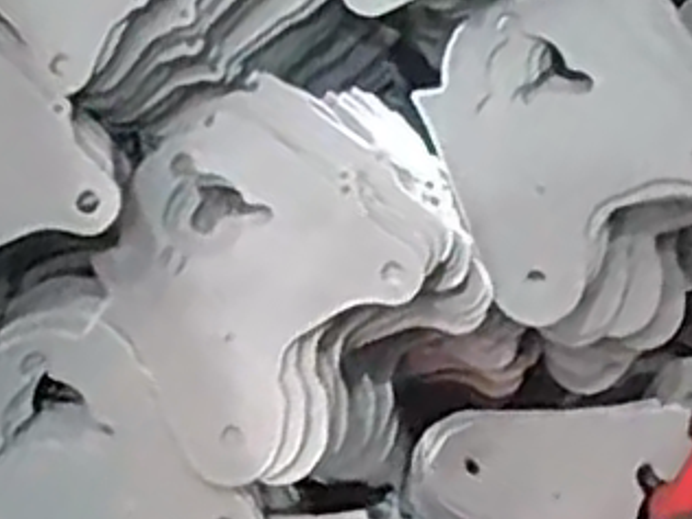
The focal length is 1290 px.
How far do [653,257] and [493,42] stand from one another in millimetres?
134

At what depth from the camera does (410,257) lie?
57.7 centimetres

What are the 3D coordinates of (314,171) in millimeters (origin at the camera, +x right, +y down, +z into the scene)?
(-15, -41, 604)

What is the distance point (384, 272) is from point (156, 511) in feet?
0.477

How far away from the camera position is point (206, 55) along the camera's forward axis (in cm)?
62.4

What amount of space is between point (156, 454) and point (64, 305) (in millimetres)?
86

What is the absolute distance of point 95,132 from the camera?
597mm

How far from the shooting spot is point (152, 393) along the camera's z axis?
0.592 m

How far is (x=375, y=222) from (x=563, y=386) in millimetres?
161

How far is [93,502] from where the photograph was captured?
592mm

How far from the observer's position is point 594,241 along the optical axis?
607 millimetres

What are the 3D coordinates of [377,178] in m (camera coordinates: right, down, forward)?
(0.015, -0.037, 0.593)

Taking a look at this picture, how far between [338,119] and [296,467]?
0.545 ft

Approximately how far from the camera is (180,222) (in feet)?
2.027

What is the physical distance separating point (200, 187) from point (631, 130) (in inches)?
8.24

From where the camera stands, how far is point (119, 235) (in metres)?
0.625

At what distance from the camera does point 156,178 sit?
62.7 cm

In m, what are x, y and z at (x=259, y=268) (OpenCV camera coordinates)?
(-0.039, 0.004, 0.600)
